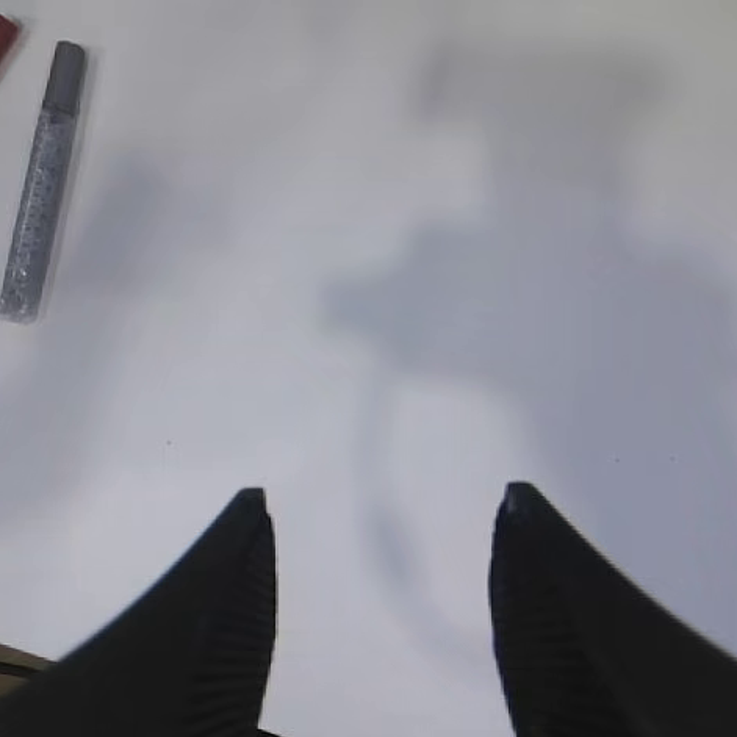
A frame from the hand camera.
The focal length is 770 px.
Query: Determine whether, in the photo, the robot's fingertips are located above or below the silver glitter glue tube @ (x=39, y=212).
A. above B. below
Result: B.
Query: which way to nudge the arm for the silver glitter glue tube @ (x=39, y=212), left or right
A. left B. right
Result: A.
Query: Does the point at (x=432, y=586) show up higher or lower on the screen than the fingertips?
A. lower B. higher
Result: A.
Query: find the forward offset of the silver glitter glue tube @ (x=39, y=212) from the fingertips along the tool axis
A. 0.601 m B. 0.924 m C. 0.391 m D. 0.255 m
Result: D.
